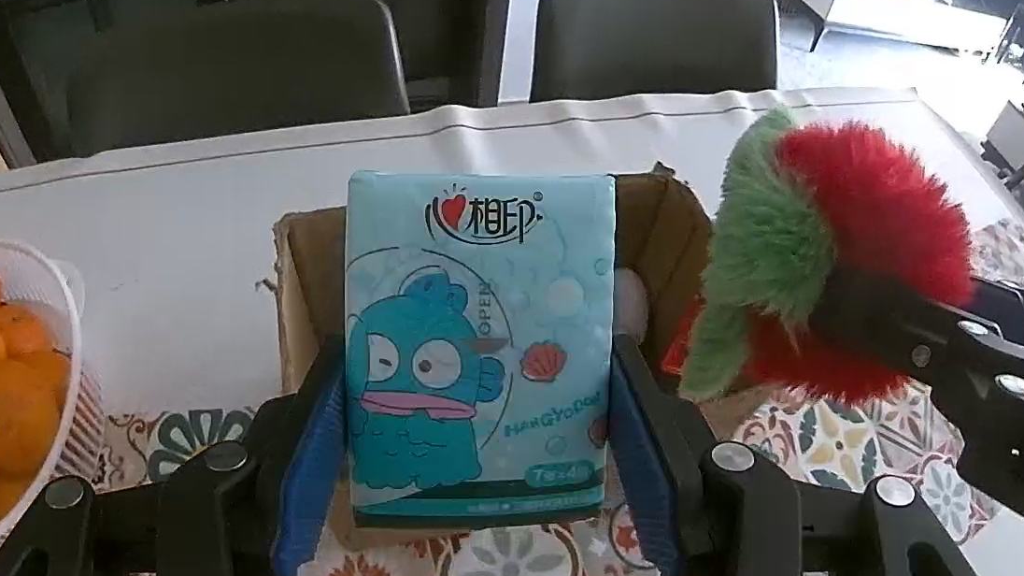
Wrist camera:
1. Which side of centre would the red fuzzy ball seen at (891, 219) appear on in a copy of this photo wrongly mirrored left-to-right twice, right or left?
right
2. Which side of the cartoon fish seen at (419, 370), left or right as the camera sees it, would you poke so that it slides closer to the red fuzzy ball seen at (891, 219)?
left
